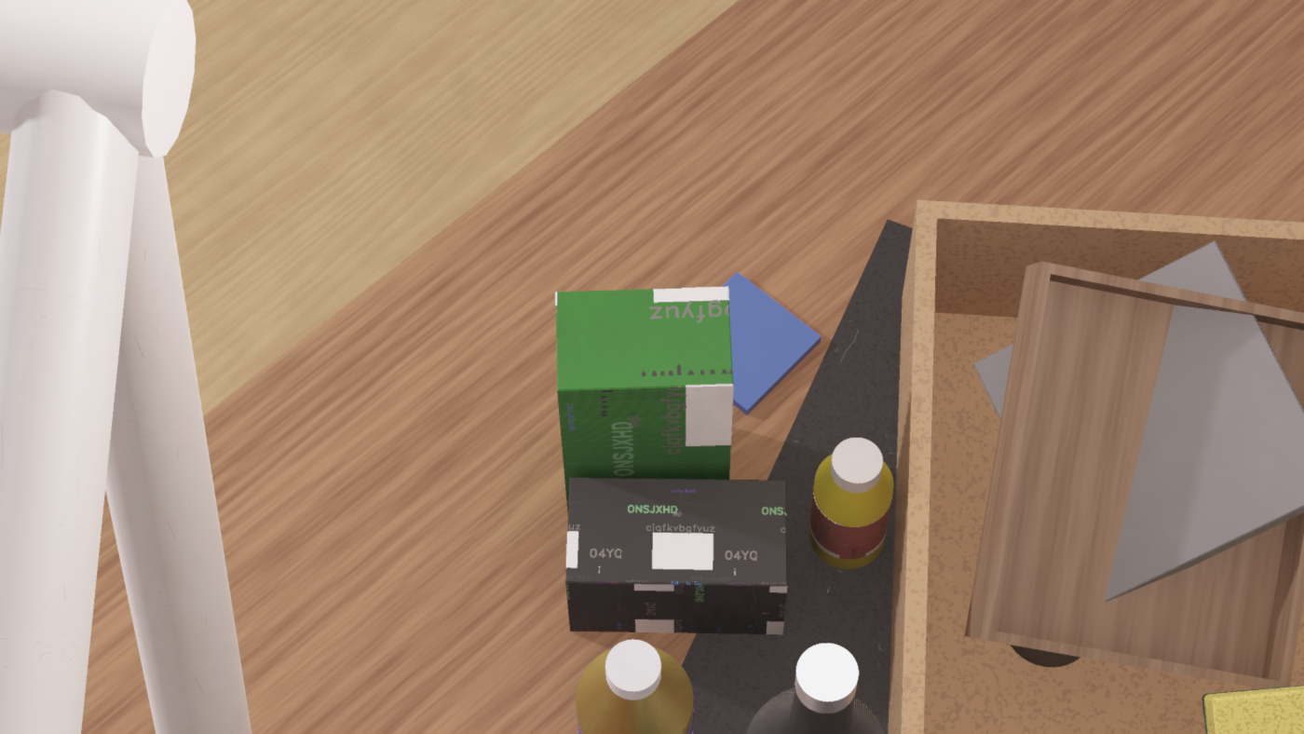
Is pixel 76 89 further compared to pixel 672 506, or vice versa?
pixel 672 506

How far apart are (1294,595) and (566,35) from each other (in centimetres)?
146.4

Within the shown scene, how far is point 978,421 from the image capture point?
5.449 feet

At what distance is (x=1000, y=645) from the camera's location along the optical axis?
1.588 m

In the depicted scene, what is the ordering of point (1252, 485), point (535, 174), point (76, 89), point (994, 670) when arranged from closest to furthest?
point (76, 89) → point (1252, 485) → point (994, 670) → point (535, 174)

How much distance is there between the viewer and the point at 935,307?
1.693m

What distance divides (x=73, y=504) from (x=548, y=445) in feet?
2.387

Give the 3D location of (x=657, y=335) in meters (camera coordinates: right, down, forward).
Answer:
(0.003, -0.018, 1.494)

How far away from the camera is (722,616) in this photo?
157.1cm

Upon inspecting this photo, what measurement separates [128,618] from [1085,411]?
0.597 m

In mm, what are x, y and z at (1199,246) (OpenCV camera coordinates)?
(337, -74, 1602)

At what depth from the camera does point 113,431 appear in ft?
3.743

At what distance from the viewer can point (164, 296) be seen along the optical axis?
1085 millimetres

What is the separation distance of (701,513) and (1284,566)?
0.341 m

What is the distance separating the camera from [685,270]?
5.641 feet

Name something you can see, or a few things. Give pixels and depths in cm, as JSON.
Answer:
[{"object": "tray", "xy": [1085, 486], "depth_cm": 150.3}, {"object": "box", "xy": [676, 555], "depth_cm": 153.9}]

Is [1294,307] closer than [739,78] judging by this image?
Yes

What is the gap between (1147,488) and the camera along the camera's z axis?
4.932ft
